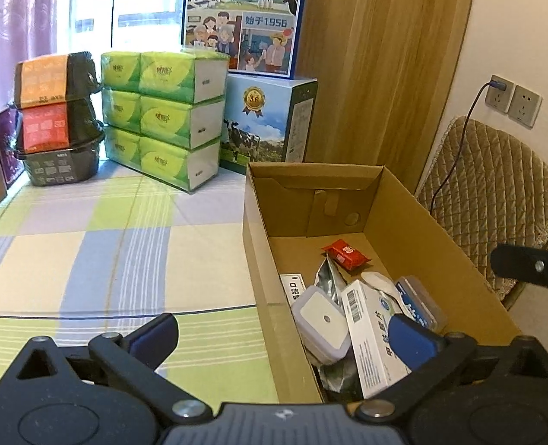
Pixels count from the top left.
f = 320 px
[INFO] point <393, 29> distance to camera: 65.3 cm.
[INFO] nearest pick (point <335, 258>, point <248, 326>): Point <248, 326>.
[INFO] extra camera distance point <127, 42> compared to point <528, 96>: 83.3 cm.
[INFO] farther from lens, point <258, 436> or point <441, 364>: Point <441, 364>.
